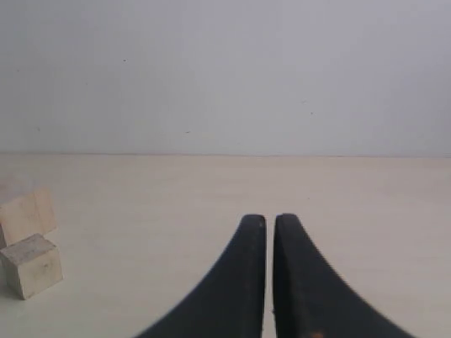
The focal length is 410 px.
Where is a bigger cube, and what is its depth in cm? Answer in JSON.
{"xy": [28, 214], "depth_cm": 48.3}
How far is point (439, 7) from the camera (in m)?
0.609
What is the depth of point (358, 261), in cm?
45.9
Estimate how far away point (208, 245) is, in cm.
47.9
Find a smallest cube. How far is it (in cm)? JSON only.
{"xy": [33, 266], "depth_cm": 40.0}
